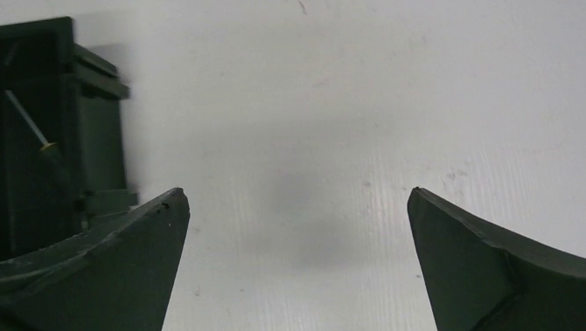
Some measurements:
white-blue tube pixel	no white-blue tube in view
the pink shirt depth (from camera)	no pink shirt in this image
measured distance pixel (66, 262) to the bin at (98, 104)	23.1 cm
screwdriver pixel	(51, 150)
